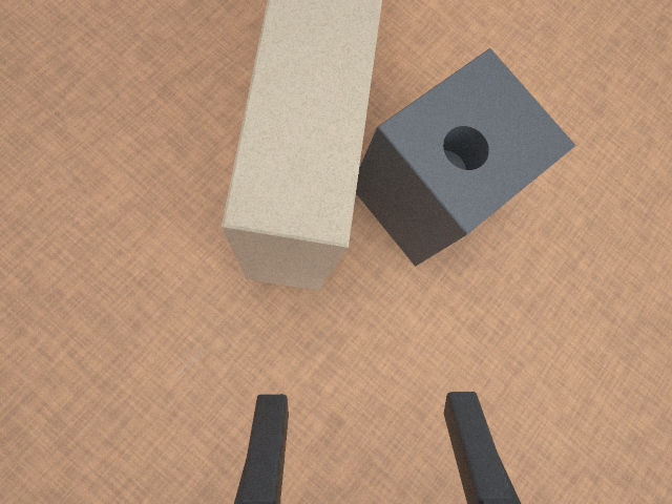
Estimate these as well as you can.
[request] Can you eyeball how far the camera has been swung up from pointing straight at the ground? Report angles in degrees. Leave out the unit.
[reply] 14
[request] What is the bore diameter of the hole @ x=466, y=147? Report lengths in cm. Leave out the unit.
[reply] 1.9
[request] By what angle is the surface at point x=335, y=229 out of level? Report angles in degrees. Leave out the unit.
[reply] 0
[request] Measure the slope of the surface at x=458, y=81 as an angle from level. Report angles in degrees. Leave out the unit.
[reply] 0
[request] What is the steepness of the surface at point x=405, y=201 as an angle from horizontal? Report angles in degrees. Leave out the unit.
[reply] 90
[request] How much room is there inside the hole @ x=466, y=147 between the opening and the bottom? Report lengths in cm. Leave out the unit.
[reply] 2.3
